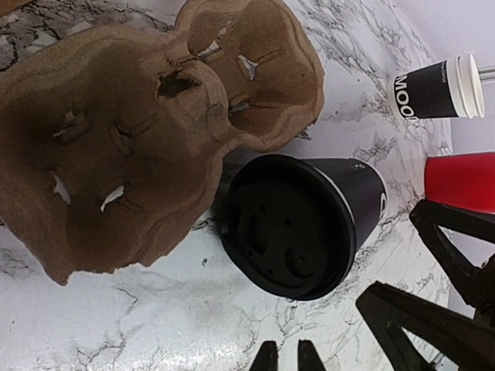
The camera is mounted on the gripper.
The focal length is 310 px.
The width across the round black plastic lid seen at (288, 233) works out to 85 millimeters.
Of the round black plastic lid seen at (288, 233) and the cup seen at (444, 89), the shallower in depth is the round black plastic lid.
